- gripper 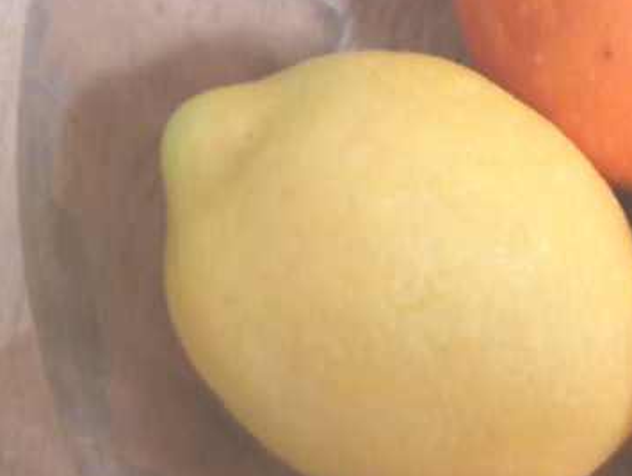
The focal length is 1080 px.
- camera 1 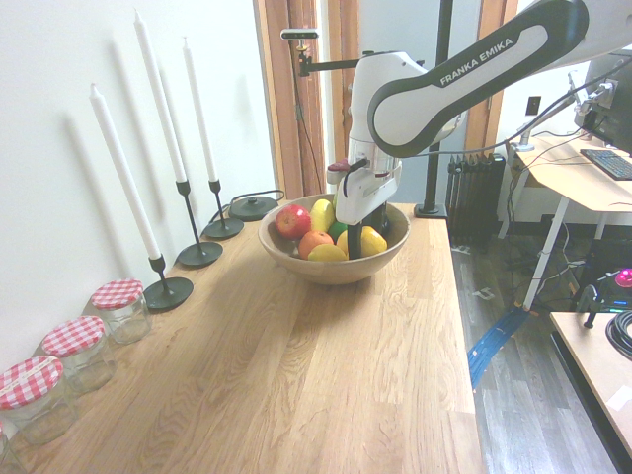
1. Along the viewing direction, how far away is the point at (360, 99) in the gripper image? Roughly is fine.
Approx. 16 cm.
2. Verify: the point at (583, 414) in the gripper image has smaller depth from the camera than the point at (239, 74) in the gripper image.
Yes.
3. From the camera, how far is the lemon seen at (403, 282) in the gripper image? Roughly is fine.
Approx. 15 cm.
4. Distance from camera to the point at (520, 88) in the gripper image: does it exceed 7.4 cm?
Yes.
